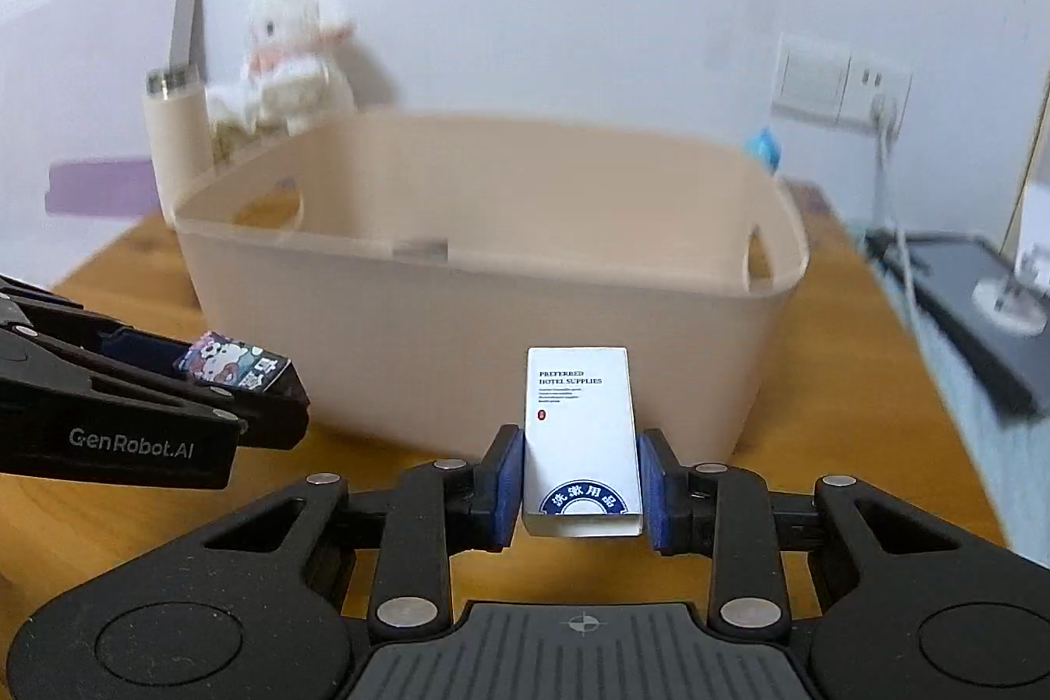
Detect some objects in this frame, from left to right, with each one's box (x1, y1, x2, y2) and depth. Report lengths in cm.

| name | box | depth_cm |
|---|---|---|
| white bottle | [143, 65, 214, 225] | 43.0 |
| beige plastic bin | [176, 111, 808, 463] | 20.3 |
| white wall socket | [836, 54, 912, 136] | 62.3 |

